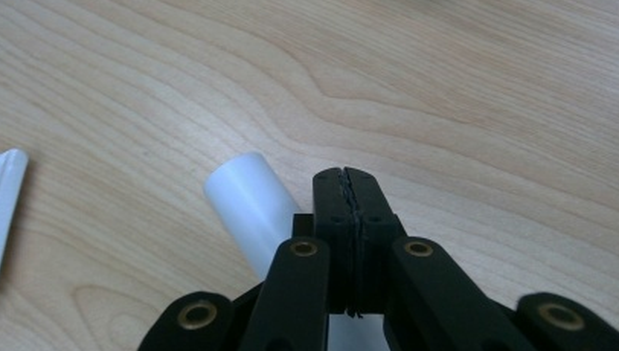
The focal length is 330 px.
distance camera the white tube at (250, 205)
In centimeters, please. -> 12.5 centimeters
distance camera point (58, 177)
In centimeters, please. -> 14.3 centimeters
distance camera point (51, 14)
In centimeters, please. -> 17.2 centimeters
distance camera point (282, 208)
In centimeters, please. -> 12.6 centimeters
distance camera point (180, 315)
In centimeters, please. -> 5.6 centimeters
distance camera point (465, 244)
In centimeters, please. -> 12.1 centimeters
